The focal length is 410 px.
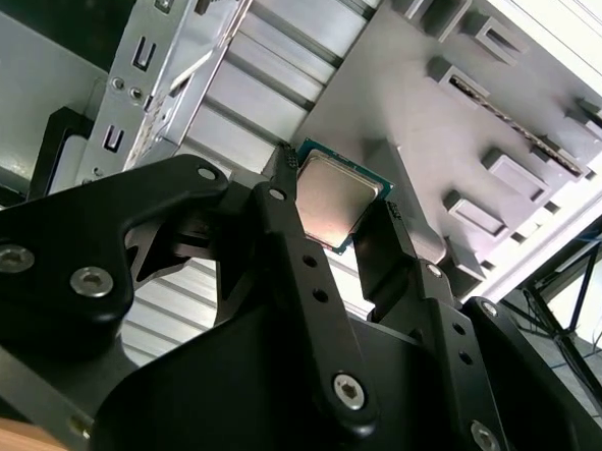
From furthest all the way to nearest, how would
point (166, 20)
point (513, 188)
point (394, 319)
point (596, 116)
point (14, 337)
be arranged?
point (513, 188) > point (596, 116) > point (166, 20) > point (394, 319) > point (14, 337)

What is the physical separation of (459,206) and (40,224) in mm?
331

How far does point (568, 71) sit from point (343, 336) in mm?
322

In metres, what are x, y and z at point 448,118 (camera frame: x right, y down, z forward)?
(0.117, -0.085, 0.317)

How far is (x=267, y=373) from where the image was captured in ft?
0.22

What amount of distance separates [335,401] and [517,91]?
0.32 m

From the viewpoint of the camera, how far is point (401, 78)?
0.992 feet

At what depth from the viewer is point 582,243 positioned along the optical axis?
44.31 inches

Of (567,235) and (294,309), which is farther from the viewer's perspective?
(567,235)

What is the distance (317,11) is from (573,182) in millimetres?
241

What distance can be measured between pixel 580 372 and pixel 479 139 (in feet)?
3.49

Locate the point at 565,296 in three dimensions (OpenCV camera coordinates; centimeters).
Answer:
(88.8, 23.9, 134.0)

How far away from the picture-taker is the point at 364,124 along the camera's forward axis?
32.2cm

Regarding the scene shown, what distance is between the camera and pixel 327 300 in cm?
8.0

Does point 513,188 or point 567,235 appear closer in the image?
point 513,188

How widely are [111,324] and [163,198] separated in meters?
0.04

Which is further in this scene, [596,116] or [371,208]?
[596,116]

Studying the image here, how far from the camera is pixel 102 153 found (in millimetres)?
164

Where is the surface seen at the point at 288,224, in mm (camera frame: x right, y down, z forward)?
(-3, 0, 99)

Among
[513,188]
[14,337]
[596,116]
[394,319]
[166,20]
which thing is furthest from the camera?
[513,188]

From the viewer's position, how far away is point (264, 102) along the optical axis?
12.67 inches

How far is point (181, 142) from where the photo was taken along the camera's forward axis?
33.9 centimetres

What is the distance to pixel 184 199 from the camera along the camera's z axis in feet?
0.32
